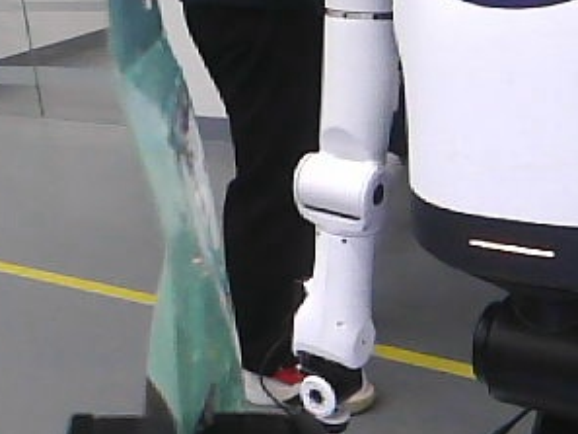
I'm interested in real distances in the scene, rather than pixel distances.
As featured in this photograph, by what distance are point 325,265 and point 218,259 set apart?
0.983 meters

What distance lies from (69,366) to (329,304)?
1422 mm

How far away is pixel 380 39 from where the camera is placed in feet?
3.340

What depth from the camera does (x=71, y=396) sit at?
224.1 cm

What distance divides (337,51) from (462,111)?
185 mm

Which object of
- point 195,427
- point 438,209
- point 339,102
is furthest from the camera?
point 339,102

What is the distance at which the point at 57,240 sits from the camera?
10.536ft

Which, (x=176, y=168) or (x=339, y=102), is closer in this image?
(x=176, y=168)

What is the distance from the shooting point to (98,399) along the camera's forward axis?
221.2cm

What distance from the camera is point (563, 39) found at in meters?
0.804

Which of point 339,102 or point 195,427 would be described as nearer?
point 195,427

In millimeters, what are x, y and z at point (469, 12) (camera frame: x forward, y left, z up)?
(840, -152, 174)

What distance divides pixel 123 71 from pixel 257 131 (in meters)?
1.489

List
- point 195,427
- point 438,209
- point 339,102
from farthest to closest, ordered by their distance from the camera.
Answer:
point 339,102 → point 438,209 → point 195,427

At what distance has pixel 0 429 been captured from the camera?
6.963 ft

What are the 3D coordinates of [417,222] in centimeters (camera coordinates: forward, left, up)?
(94.8, -12.3, -0.6)

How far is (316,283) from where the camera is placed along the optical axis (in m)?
1.115

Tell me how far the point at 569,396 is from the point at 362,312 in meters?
0.247

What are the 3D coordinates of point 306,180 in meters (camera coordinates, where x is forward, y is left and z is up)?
(1.031, -0.018, 0.040)

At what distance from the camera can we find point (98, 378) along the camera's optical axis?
231.3 cm

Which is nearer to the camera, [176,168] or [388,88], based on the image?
[176,168]

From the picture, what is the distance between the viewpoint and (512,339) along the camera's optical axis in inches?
39.11

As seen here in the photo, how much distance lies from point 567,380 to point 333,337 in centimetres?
26.8
